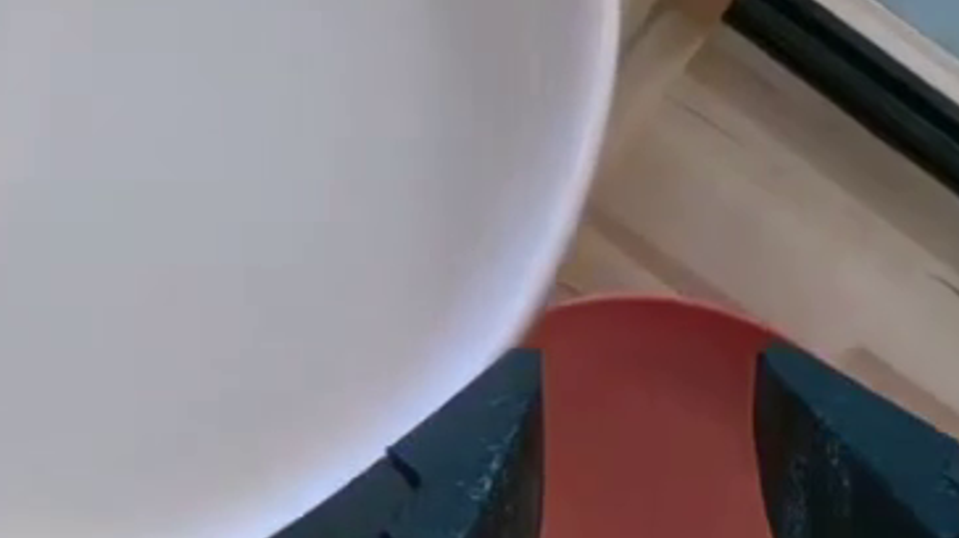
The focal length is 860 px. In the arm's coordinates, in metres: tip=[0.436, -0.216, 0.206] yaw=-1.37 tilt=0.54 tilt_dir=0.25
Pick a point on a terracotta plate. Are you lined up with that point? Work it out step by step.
Terracotta plate: at (641, 449)
Going straight down, the gripper lands at: (619, 386)
Gap right in the picture ≈ 0.008 m
Gap up in the picture ≈ -0.022 m
Picture right, in the arm's axes = (cos(yaw), sin(yaw)) = (cos(-1.37), sin(-1.37)) = (0.199, -0.980)
Picture up, in the arm's axes = (-sin(yaw), cos(yaw)) = (0.980, 0.199)
Move = gap right × picture right + gap up × picture up = 0.008 × (0.199, -0.980) + (-0.022) × (0.980, 0.199) = (-0.020, -0.012) m
Goal = tip + move = (0.436, -0.216) + (-0.020, -0.012) = (0.416, -0.228) m
Distance to move = √((-0.020)² + (-0.012)²) = 0.023 m
Lined up (within 0.02 m)? 0.023 ≥ 0.02, so no
